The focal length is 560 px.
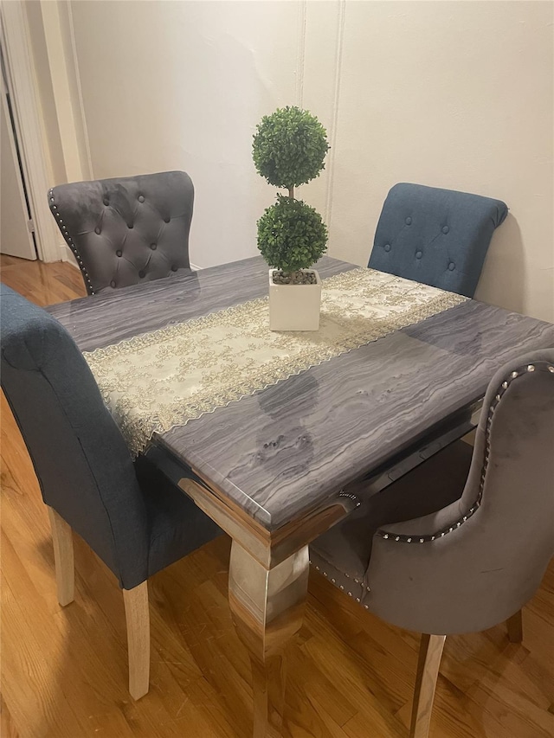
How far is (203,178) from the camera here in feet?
10.0

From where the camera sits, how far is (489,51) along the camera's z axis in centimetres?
174

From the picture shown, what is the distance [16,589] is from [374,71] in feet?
7.01

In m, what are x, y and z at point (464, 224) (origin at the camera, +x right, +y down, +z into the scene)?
(0.61, -0.47, 1.82)

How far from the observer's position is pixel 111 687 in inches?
54.1

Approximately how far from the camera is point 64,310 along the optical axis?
1.49 metres

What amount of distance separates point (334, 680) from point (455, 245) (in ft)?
4.42

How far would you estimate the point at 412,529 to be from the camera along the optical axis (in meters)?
0.99

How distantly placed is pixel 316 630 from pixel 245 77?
236 centimetres

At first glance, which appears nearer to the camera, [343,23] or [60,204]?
[60,204]

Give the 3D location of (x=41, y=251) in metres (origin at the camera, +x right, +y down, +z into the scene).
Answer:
(-1.81, -0.91, 4.28)

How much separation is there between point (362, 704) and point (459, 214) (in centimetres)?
146

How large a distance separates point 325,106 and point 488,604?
199cm

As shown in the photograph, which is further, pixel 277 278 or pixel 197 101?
pixel 197 101

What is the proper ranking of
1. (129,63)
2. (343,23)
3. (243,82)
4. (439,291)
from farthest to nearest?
(129,63) → (243,82) → (343,23) → (439,291)

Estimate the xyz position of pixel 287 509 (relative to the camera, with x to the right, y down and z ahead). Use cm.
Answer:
(2, 21, 84)

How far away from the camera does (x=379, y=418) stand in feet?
3.45

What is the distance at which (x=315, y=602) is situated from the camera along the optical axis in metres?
1.60

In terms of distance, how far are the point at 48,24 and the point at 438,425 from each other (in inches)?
153

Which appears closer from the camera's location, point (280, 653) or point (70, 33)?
point (280, 653)

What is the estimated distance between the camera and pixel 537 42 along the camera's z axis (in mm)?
1630

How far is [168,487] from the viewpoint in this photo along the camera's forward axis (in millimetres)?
1270

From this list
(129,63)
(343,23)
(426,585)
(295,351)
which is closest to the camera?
(426,585)
